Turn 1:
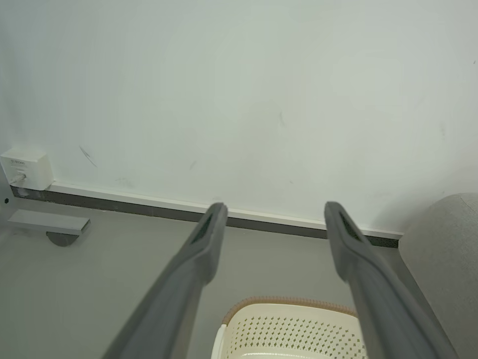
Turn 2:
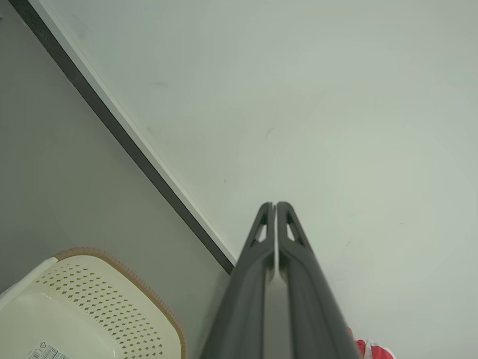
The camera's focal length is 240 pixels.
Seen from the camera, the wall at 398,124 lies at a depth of 51 cm.
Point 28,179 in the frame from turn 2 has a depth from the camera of 48 cm.
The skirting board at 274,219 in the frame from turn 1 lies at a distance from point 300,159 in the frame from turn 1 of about 22 cm.
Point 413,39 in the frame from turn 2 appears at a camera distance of 43 cm.
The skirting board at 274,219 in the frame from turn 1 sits 76 cm from the camera.
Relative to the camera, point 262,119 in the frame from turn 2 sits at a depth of 58 cm.
